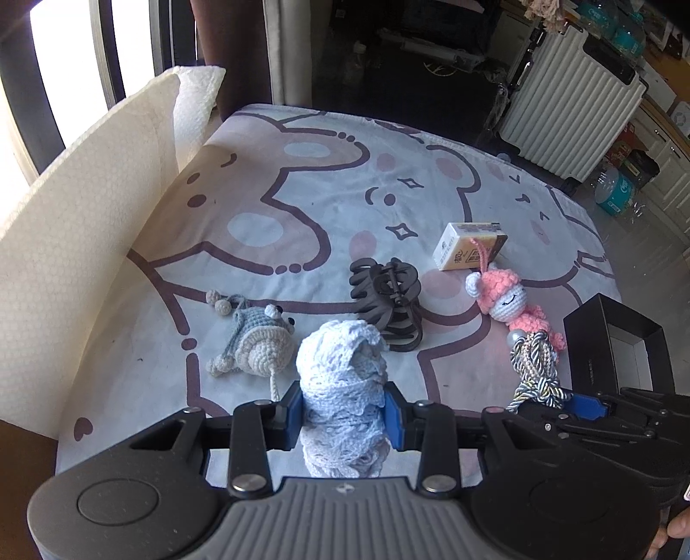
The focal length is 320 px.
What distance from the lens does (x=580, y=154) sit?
27.71 inches

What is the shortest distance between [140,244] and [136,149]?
0.376 ft

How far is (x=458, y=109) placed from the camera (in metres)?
0.672

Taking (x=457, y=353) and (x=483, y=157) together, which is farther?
(x=483, y=157)

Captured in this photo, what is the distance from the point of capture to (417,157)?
1.480 ft

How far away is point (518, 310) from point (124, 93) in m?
0.581

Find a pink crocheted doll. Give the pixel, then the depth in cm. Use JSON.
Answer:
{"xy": [513, 306], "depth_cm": 29.5}

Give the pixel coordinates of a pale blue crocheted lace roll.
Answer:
[343,379]

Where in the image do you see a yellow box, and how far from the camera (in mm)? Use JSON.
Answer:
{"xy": [470, 248], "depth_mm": 321}

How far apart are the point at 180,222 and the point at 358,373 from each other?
12.47 inches

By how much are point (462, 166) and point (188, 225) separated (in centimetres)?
42.1

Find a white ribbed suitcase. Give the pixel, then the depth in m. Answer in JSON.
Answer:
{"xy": [569, 104], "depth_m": 0.582}

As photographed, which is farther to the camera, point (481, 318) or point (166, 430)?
point (481, 318)

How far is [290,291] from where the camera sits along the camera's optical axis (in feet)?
1.004

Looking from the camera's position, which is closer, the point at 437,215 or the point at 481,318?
the point at 481,318

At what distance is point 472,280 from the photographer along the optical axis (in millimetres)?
289

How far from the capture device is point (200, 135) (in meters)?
0.387

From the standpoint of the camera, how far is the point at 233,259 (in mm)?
318

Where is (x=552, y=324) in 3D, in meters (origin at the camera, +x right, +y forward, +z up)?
(0.264, 0.348, -0.011)

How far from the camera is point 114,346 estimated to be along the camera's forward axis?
0.258m

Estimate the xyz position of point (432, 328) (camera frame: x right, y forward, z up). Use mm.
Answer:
(88, 313, -12)

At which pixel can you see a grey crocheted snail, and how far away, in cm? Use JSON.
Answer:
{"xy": [255, 340], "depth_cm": 23.0}

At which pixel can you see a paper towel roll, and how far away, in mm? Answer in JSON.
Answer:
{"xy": [194, 112], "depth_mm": 332}
